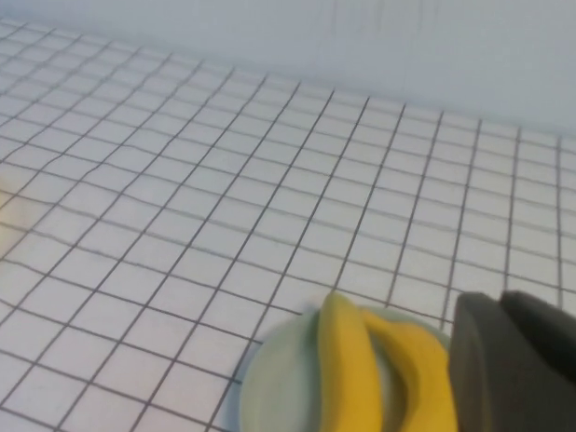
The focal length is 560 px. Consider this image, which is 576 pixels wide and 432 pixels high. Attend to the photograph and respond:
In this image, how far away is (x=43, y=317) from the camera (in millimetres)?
488

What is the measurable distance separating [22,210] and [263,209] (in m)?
0.255

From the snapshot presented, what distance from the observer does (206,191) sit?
0.638m

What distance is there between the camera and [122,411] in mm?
420

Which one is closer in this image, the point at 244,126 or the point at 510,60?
the point at 510,60

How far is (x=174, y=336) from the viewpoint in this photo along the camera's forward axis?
475mm

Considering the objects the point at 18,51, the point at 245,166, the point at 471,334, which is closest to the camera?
the point at 471,334

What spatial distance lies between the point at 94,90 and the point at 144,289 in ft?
1.364

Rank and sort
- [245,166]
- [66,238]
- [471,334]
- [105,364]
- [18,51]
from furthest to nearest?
[18,51], [245,166], [66,238], [105,364], [471,334]

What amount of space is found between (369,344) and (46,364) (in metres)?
0.255

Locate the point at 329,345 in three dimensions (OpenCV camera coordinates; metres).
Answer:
(0.032, 0.101, 0.435)

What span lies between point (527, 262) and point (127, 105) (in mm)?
548

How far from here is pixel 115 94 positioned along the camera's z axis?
81.4 centimetres

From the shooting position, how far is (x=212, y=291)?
51.7 cm

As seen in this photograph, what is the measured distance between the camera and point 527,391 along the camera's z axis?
0.081 m

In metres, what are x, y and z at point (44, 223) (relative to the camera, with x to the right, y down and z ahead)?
(-0.252, 0.008, 0.587)

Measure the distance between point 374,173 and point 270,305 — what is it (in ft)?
0.812

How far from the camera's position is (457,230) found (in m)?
0.604

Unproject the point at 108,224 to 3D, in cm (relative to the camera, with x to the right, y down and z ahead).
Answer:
(-18.7, 0.9, 59.1)

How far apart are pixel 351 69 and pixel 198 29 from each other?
0.729 feet

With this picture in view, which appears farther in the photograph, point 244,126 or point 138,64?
point 138,64

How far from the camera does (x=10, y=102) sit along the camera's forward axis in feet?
2.570
